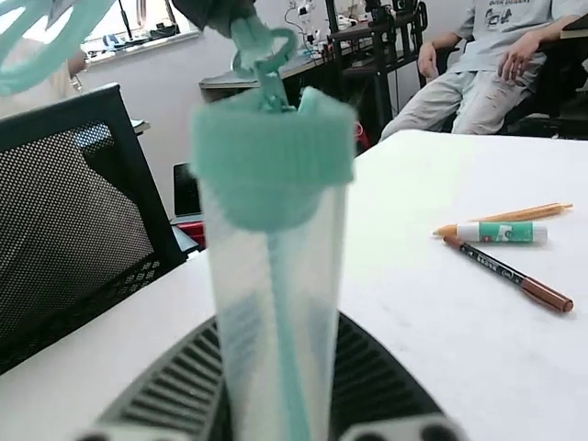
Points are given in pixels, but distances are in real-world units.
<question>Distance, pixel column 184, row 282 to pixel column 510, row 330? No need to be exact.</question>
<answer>0.36 metres</answer>
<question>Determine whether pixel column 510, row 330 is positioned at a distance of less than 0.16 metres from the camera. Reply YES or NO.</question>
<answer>NO</answer>
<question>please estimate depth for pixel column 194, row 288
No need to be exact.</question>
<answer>0.50 metres</answer>
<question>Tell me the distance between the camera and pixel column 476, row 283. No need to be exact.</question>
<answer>0.37 metres</answer>
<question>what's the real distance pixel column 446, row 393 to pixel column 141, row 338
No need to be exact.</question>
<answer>0.30 metres</answer>
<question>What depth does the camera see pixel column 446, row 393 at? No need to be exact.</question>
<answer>0.28 metres</answer>
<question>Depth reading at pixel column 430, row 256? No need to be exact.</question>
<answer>0.43 metres</answer>
